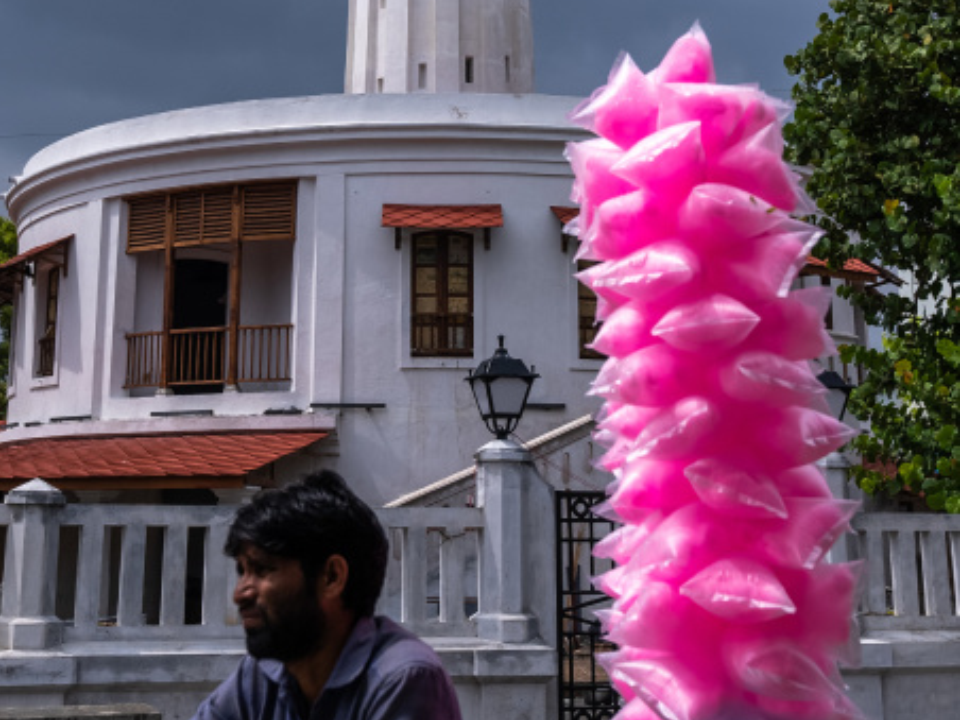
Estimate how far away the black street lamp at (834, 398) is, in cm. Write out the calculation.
Edge pixels: (825, 369), (844, 419)
Real size ≈ 39.8 cm
Size in pixels = sqrt((844 - 825)^2 + (419 - 369)^2) = 53 px
Focal length ≈ 1510 px
Distance = focal length * real size / size in pixels = 1510 * 39.8 / 53 = 1133.9 cm
